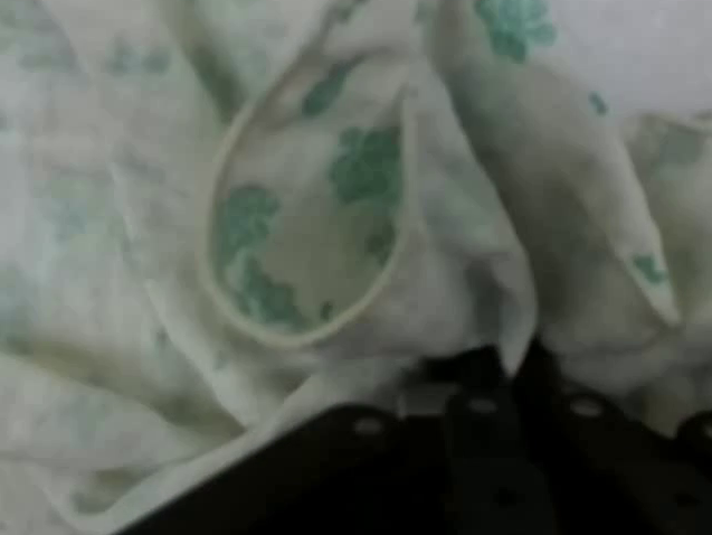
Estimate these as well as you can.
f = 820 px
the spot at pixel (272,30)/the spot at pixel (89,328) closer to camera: The spot at pixel (272,30)
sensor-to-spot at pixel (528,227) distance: 143 mm
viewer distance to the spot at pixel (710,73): 144 mm
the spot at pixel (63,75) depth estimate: 144 mm
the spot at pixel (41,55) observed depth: 143 mm
